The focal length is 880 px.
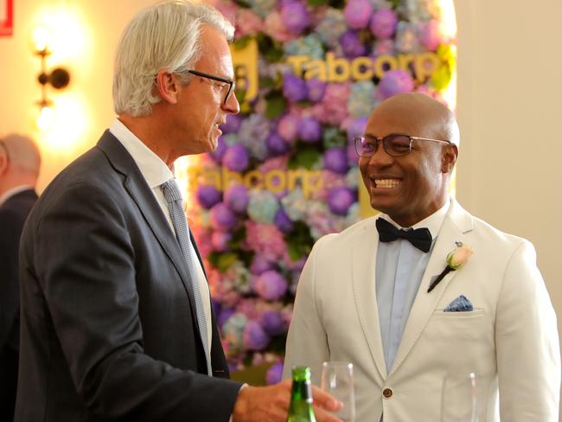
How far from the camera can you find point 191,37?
2199 millimetres

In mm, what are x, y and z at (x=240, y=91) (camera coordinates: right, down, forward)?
(-197, -587, 4309)

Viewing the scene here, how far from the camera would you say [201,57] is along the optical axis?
2244 mm

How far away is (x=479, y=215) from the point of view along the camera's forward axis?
4.21 m

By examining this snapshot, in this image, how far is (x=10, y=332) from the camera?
3.57 metres

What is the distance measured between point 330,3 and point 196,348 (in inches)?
97.1

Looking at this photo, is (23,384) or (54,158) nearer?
(23,384)

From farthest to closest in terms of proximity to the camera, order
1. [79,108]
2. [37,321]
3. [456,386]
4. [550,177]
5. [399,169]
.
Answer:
[79,108] > [550,177] > [399,169] > [37,321] > [456,386]

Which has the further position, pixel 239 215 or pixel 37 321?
pixel 239 215

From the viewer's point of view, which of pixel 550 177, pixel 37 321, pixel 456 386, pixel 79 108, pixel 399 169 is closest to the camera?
pixel 456 386

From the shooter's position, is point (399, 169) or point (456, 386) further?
point (399, 169)

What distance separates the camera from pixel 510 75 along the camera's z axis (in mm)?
4164

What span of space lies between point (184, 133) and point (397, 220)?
76cm

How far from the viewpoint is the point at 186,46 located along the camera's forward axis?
220 cm

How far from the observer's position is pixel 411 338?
2.43 m

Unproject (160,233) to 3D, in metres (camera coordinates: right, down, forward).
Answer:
(-0.29, 0.05, 2.11)

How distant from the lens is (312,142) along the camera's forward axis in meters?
4.22

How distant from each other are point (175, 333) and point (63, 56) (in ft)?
11.4

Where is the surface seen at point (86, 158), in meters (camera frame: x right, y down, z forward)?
(-0.46, -0.12, 2.09)

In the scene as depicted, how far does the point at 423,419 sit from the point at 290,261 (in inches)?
74.3

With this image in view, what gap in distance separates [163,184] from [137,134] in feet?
0.47

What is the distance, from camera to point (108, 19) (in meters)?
5.10

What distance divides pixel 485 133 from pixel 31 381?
108 inches
